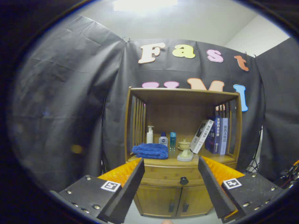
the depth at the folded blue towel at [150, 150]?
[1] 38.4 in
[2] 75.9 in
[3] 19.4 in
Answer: 3
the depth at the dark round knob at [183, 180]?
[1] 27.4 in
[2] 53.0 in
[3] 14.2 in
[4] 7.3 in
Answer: 3
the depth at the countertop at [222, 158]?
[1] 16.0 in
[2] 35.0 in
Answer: 1
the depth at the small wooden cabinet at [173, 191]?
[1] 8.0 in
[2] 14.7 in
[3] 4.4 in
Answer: 2
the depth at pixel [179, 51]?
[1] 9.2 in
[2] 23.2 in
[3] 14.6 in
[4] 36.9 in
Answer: 4
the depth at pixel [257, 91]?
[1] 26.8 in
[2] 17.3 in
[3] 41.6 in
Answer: 1
